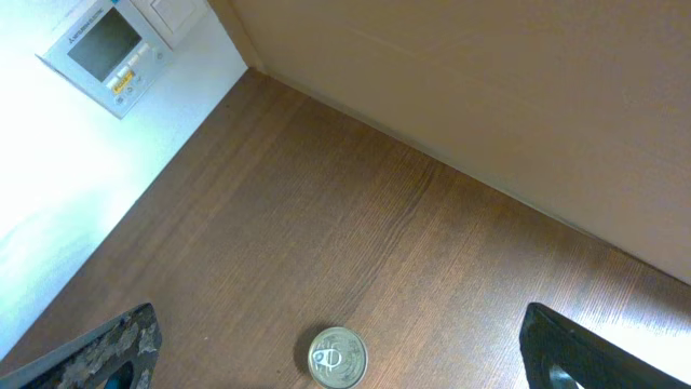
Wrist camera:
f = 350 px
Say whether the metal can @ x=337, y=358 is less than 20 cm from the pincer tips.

no

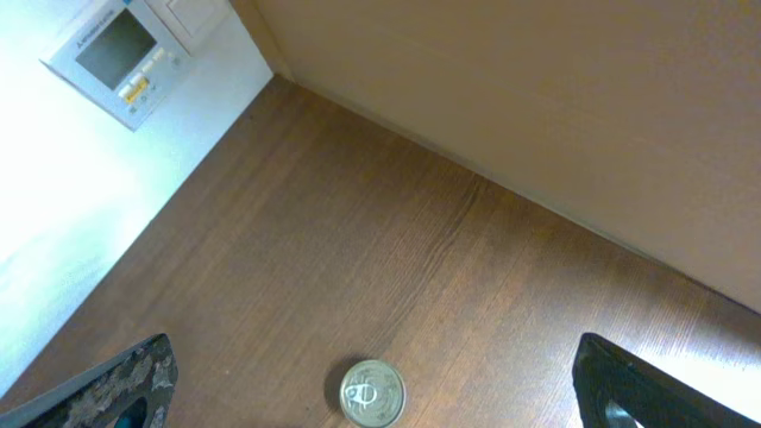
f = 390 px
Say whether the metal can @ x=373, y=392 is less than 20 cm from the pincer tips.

no

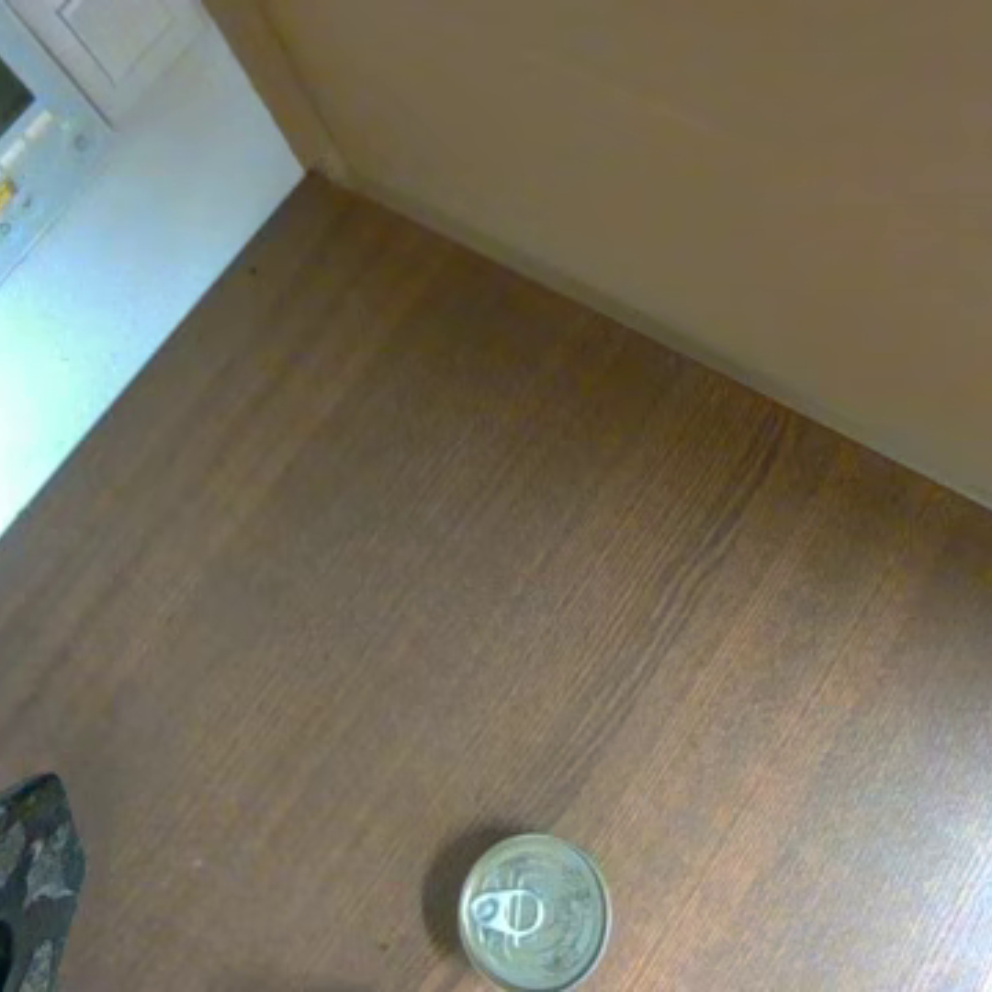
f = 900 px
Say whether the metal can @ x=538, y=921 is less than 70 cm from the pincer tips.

yes

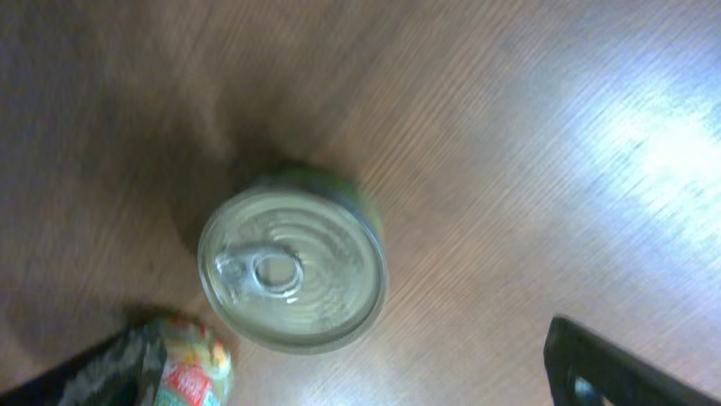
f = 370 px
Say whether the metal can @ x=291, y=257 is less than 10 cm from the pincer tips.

yes

